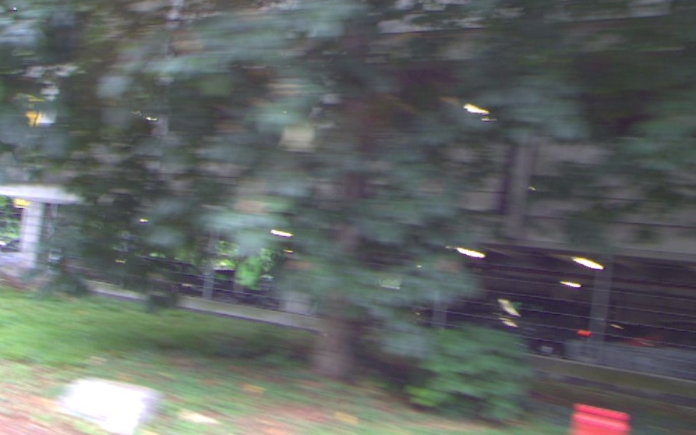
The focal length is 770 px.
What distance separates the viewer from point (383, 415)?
6555 millimetres

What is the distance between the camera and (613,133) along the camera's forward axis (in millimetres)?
6420

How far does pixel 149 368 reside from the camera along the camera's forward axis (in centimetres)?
767

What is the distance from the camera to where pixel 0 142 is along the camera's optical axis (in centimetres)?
566

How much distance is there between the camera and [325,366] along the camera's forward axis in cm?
780

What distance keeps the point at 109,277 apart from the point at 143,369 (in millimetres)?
1234

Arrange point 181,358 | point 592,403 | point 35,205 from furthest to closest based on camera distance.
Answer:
point 35,205
point 592,403
point 181,358

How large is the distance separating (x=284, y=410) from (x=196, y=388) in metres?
1.03

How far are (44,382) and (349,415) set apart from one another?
278cm

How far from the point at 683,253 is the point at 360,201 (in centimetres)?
513

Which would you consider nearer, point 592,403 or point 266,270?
point 266,270

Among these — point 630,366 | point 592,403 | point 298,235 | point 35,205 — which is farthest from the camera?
point 35,205

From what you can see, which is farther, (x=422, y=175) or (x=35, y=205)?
(x=35, y=205)

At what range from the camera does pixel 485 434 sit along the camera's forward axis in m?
6.31

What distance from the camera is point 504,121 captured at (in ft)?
21.0

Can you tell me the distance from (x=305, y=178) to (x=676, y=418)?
576 centimetres

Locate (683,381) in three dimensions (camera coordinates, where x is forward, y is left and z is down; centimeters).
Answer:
(992, -447, 209)

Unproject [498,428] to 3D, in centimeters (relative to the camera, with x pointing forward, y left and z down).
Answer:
(674, -136, 182)

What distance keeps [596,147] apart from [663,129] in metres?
0.86

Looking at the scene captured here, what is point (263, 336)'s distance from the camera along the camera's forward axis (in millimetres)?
11179

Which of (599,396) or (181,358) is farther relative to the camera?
(599,396)

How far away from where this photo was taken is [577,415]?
7.67 m

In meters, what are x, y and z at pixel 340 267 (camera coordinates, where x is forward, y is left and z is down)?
(6.83, 0.06, 0.43)
